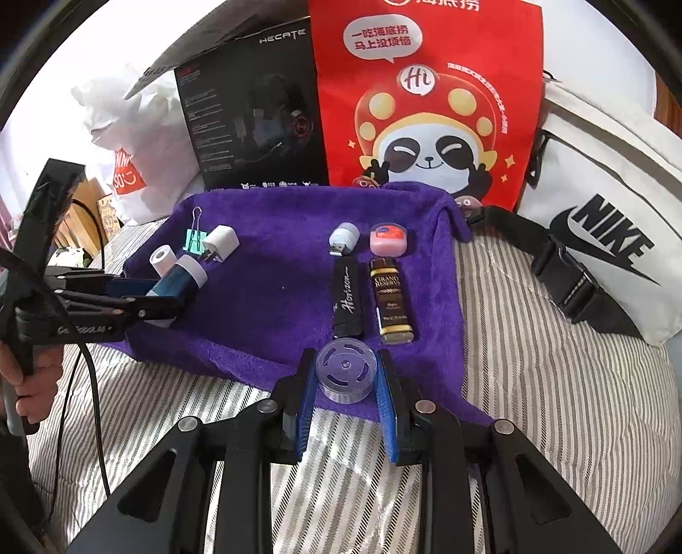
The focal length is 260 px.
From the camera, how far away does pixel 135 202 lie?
307mm

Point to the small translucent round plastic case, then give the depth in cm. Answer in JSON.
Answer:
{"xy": [346, 370], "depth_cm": 11.1}

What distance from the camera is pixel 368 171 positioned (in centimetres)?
26.5

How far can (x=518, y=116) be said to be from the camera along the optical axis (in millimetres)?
173

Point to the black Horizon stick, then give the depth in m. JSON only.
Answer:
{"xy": [348, 296], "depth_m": 0.194}

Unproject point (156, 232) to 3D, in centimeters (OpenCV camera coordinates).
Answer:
(-23.6, -7.0, 25.7)

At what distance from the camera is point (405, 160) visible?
0.244 metres

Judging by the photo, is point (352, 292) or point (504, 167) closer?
point (352, 292)

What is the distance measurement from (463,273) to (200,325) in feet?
0.786

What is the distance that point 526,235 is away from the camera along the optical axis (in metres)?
0.230

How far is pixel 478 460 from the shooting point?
0.061 meters

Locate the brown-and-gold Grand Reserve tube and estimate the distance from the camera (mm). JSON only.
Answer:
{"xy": [391, 301], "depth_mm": 190}

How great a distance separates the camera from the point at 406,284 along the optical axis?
21.1 cm

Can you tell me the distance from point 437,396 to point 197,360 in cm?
14.8

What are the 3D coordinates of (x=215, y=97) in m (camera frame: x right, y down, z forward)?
(-0.169, -0.247, 0.237)

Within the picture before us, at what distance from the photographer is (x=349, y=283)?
203 millimetres

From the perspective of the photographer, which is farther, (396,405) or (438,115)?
(438,115)

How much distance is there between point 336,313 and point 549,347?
17.7cm

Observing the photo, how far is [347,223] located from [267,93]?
0.626 feet

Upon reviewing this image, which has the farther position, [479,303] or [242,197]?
[242,197]
